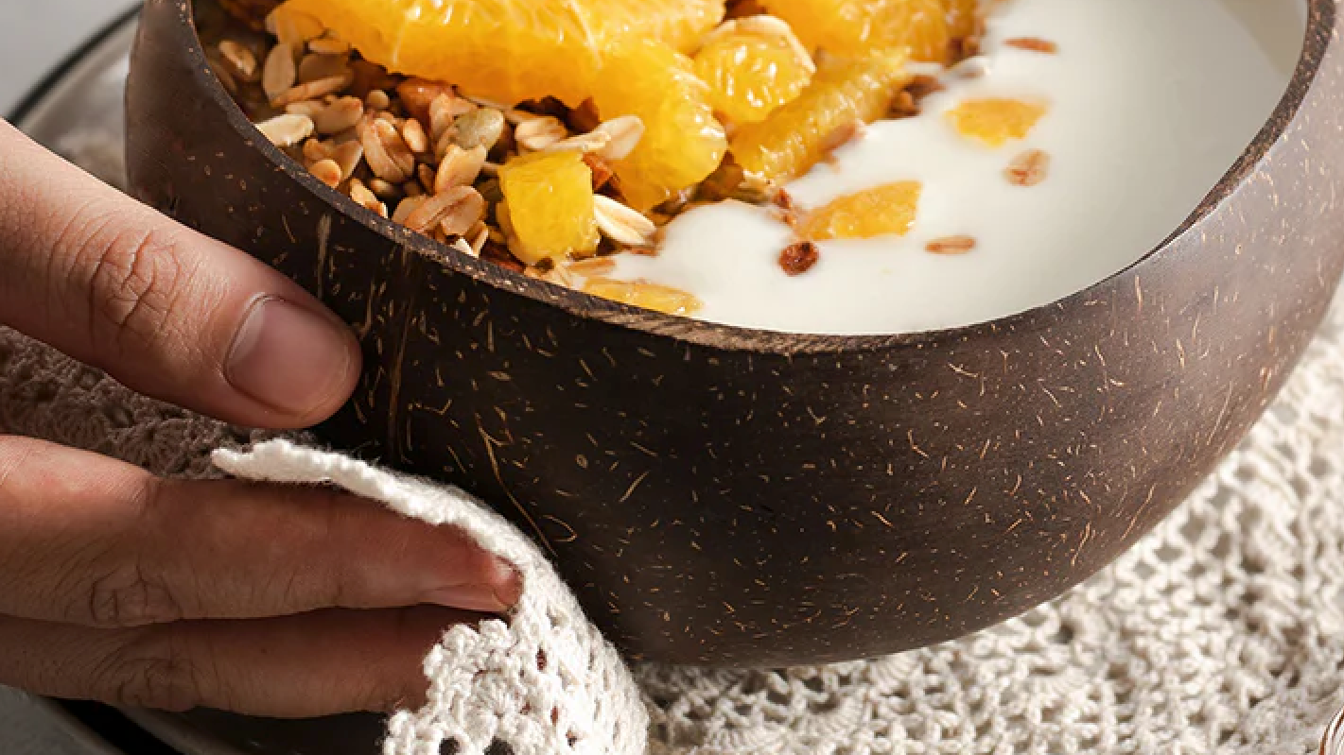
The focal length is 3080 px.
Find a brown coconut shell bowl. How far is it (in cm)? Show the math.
Location: (806, 420)
Opposite edges: (155, 206), (1333, 285)
Size in pixels = √((1333 − 155)² + (285 − 206)²) = 1181 px
Real size ≈ 13.0 cm
Depth = focal length × real size / size in pixels = 3080 × 13.0 / 1181 = 33.9 cm
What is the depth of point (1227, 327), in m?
0.35
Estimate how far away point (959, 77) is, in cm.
38.3
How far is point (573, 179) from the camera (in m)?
0.36
